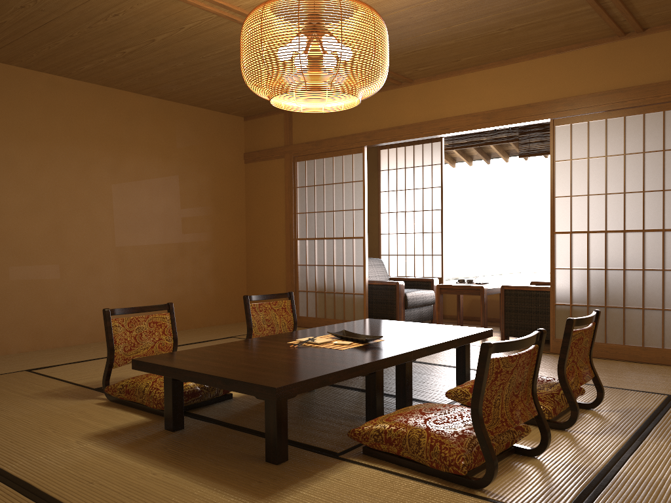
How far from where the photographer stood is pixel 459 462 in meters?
2.14

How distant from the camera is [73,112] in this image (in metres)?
5.45

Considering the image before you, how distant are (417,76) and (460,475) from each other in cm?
419

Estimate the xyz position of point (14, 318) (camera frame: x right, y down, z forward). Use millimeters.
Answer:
(-2792, 484, 5057)

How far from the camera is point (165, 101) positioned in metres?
6.23

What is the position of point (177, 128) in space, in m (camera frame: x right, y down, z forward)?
(-1.73, -1.48, 6.35)

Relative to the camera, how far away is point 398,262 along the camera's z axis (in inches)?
489

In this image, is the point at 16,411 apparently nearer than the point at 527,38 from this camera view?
Yes

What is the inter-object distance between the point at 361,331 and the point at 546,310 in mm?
2254

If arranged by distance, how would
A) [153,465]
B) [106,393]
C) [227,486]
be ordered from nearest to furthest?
[227,486]
[153,465]
[106,393]

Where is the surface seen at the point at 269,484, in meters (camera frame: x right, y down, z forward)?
(-0.25, 0.84, 2.19)

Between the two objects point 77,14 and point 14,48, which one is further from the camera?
point 14,48

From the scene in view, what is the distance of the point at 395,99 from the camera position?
5.73 meters

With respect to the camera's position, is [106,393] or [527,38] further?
[527,38]

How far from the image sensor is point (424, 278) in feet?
22.4

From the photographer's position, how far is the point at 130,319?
358cm

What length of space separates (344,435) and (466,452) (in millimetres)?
725

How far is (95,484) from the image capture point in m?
2.20

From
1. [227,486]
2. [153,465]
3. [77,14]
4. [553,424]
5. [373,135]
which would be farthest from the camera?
[373,135]

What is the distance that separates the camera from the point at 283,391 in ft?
7.40

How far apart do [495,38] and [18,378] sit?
4321mm

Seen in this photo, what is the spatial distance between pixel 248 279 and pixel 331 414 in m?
4.20

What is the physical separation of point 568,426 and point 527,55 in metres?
3.32
